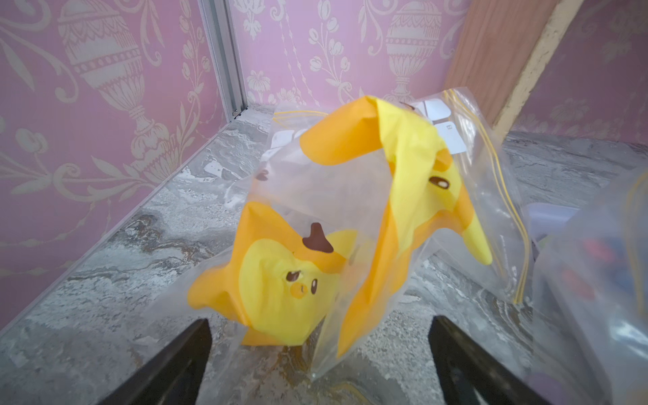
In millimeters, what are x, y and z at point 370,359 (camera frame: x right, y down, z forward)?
(31, 96, 145)

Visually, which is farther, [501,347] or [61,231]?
[61,231]

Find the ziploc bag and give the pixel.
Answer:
(350, 227)

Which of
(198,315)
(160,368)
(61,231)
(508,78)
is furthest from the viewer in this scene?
(61,231)

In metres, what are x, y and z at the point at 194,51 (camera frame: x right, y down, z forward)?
(-0.202, -0.220, 0.363)

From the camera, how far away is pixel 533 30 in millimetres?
163

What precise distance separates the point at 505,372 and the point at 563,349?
14.3 cm

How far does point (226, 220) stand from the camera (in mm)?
225

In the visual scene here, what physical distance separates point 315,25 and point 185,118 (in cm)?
25.7

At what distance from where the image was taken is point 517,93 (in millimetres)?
175

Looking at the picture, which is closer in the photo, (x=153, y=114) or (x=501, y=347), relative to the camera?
(x=501, y=347)

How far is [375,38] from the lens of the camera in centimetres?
37.6

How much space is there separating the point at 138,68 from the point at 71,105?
0.306 feet

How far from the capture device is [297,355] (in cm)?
14.5

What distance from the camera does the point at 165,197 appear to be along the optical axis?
0.822 ft

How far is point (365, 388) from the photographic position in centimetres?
13.4

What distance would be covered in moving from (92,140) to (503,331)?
403 mm

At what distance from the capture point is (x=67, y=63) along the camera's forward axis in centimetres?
21.5
